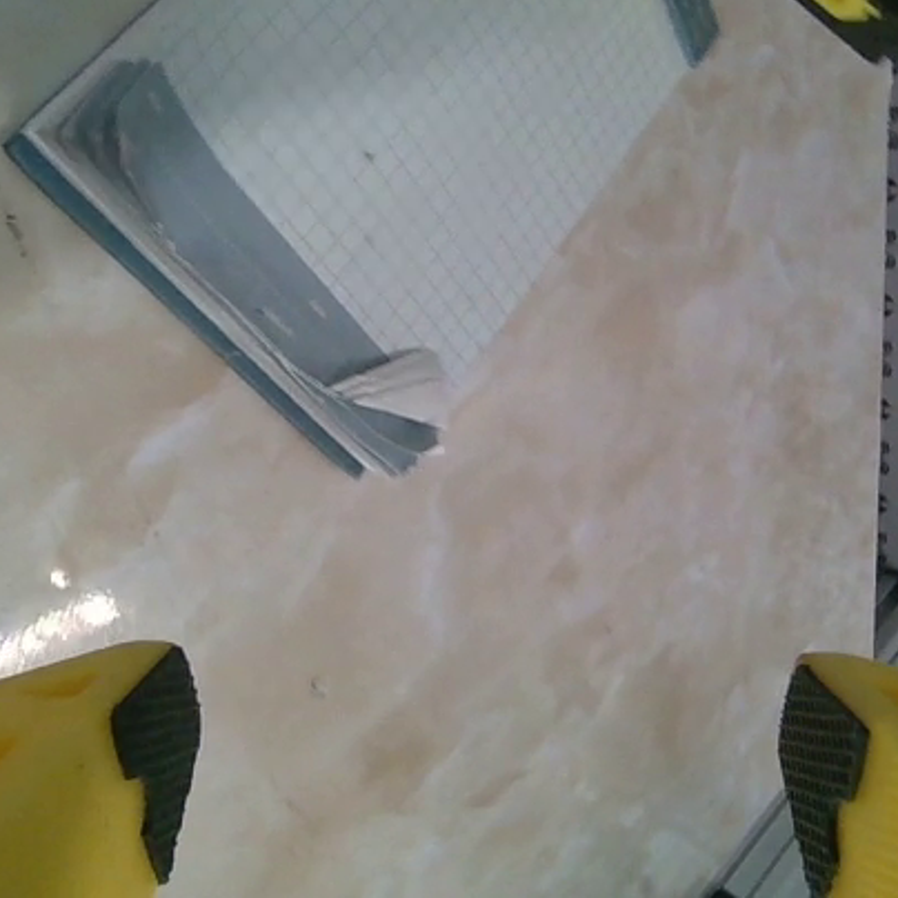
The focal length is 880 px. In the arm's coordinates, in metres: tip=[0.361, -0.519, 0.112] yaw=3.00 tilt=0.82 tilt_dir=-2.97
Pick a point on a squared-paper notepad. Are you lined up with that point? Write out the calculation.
Squared-paper notepad: pixel (383, 98)
Spot straight below the gripper: (129, 486)
Offset right in the picture: about 0.056 m
Offset up in the picture: about 0.069 m
Picture right, in the arm's axes = (cos(yaw), sin(yaw)) = (cos(3.00), sin(3.00)) = (-0.990, 0.141)
Picture up, in the arm's axes = (-sin(yaw), cos(yaw)) = (-0.141, -0.990)
Move = offset right * picture right + offset up * picture up = 0.056 * (-0.990, 0.141) + 0.069 * (-0.141, -0.990) = (-0.065, -0.060) m
New position = tip + move = (0.361, -0.519) + (-0.065, -0.060) = (0.296, -0.579) m
Length of the move = sqrt((-0.065)^2 + (-0.060)^2) = 0.088 m
Lined up (within 0.02 m)? 0.088 >= 0.02, so no
